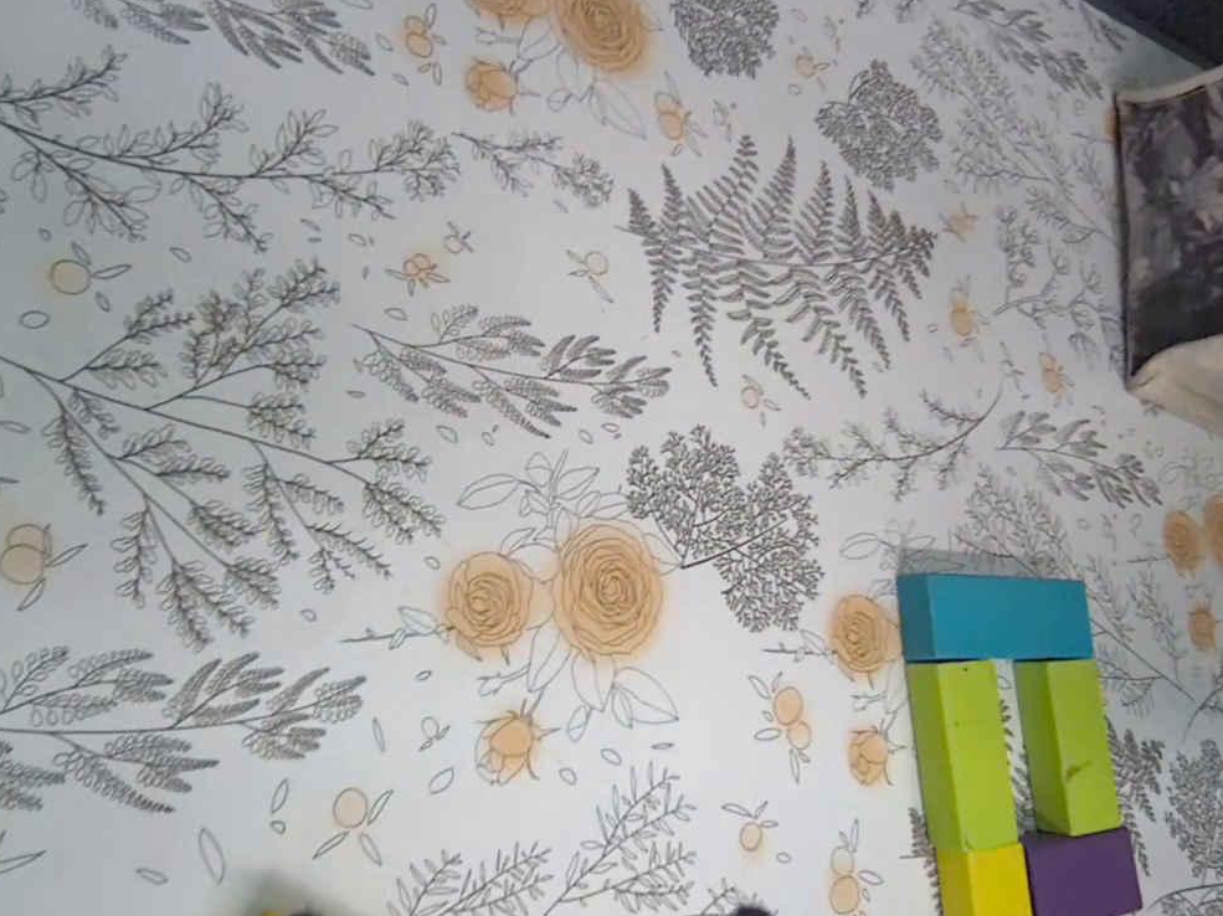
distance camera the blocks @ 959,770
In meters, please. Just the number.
0.294

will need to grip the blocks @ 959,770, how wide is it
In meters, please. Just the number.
0.033

